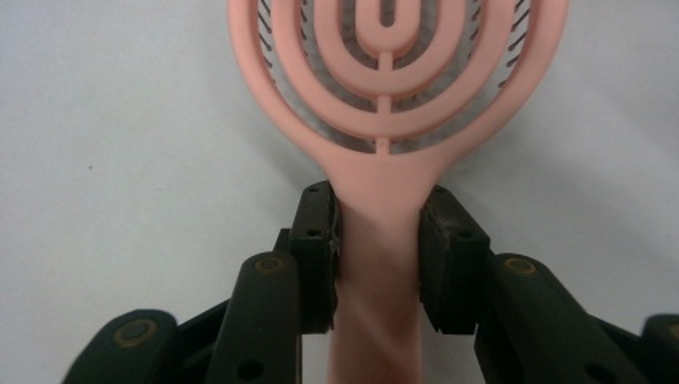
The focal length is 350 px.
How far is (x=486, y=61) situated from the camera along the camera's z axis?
0.066m

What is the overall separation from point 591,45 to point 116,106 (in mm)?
150

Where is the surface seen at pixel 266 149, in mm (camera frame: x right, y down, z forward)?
(-23, -13, 111)

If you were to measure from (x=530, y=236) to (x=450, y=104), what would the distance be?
0.062m

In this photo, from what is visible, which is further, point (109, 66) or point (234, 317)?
point (109, 66)

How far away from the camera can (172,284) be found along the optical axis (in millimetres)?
113

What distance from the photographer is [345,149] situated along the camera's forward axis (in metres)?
0.073

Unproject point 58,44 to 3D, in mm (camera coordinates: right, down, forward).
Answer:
(-92, -49, 114)

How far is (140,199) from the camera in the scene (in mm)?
113

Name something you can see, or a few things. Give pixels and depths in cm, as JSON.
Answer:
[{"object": "brush", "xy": [391, 79], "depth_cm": 6.9}]

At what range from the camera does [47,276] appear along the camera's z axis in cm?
11.6

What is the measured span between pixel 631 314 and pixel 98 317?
169 millimetres

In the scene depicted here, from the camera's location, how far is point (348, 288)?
0.077 m

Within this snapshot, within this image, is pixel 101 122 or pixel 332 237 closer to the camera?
pixel 332 237

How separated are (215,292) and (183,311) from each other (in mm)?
13

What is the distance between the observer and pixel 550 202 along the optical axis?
0.106 meters

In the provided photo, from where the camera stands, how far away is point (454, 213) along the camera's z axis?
0.073 m
